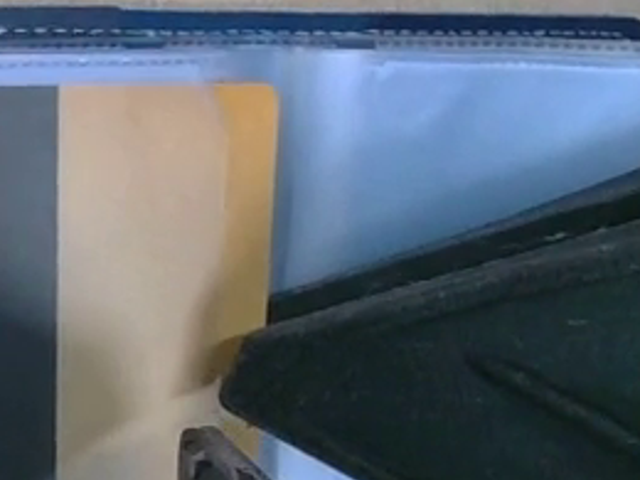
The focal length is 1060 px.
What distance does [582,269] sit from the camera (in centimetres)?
14.5

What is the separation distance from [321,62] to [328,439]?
0.058 m

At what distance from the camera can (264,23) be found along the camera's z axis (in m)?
0.175

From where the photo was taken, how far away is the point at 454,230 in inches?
7.25

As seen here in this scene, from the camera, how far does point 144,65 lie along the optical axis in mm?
154

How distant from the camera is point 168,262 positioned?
0.161 meters

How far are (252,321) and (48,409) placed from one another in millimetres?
36

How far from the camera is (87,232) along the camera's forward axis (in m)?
0.153

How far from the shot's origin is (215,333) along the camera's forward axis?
0.168 meters

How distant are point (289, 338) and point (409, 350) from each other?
1.7 cm

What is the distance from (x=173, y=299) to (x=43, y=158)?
3.1 cm

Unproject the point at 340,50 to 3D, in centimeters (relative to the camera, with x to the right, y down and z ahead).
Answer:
(0.2, -3.0, 17.1)

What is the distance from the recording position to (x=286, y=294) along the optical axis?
0.574ft

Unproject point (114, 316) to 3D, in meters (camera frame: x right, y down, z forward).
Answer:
(-0.031, 0.012, 0.158)

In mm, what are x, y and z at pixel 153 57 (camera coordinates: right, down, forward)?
(-25, -27, 156)

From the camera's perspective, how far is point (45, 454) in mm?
158

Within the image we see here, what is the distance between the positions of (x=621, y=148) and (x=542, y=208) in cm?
2.5

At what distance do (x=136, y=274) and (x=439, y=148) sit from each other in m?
0.054
